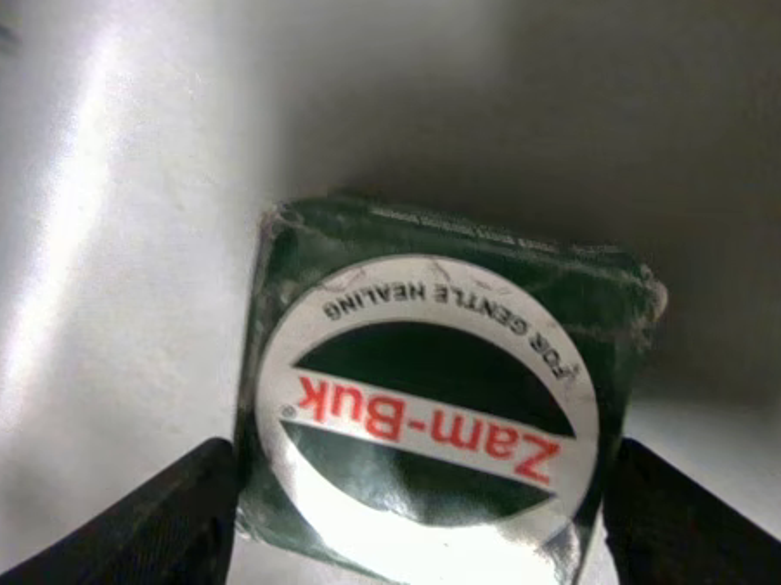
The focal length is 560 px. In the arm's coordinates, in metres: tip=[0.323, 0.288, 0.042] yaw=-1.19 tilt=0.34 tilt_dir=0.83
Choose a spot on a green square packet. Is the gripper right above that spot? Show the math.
Green square packet: at (447, 343)
Where the gripper would land: (408, 473)
Offset right in the image ≈ 0.007 m
Offset up in the image ≈ 0.025 m
Image right, in the arm's axes = (cos(yaw), sin(yaw)) = (cos(-1.19), sin(-1.19)) = (0.372, -0.928)
Image up, in the arm's axes = (-sin(yaw), cos(yaw)) = (0.928, 0.372)
Move = offset right * image right + offset up * image up = 0.007 * (0.372, -0.928) + 0.025 * (0.928, 0.372) = (0.026, 0.003) m
New position = tip + move = (0.323, 0.288) + (0.026, 0.003) = (0.349, 0.291) m
Distance to move = sqrt(0.026^2 + 0.003^2) = 0.026 m
Lined up (within 0.02 m)? 0.026 >= 0.02, so no
